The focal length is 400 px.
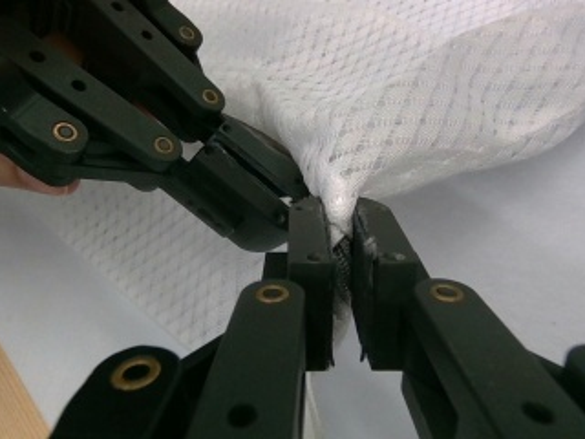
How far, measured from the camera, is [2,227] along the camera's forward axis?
0.752 feet

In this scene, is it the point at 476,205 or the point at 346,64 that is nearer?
the point at 476,205

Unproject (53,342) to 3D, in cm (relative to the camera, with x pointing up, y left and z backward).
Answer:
(-5.7, 11.1, -19.0)

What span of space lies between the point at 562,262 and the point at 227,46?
0.617ft

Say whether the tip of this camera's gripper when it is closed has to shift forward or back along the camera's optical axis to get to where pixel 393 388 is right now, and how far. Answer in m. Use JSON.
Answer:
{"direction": "forward", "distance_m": 0.027}

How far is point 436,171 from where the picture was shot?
124 millimetres

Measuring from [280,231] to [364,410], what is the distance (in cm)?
8.0

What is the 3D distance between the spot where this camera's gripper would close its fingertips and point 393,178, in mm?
24

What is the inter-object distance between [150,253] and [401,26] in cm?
16.4

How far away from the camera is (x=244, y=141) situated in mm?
104

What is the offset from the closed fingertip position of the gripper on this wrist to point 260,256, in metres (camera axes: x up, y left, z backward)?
(-0.010, 0.029, -0.062)

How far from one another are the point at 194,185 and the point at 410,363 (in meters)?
0.07

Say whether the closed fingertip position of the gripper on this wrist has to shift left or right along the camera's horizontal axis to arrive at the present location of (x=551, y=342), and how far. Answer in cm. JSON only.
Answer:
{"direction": "right", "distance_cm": 7.3}

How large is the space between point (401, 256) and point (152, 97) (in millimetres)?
94

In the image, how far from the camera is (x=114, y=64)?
122mm

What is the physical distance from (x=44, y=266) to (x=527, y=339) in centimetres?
22.2

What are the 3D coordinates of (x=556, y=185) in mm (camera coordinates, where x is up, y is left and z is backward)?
(13, -103, -148)

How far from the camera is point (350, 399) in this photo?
5.58 inches

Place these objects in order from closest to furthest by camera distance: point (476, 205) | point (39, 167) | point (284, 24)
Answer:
1. point (39, 167)
2. point (476, 205)
3. point (284, 24)

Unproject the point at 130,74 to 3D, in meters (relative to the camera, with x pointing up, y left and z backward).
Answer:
(0.044, 0.049, -0.122)

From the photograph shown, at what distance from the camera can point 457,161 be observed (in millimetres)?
122

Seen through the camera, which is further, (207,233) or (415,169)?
(207,233)

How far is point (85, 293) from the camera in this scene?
195mm

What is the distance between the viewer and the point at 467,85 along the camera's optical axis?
0.378 feet

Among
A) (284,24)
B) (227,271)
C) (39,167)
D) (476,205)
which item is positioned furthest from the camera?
(284,24)

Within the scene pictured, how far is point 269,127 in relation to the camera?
0.465 feet
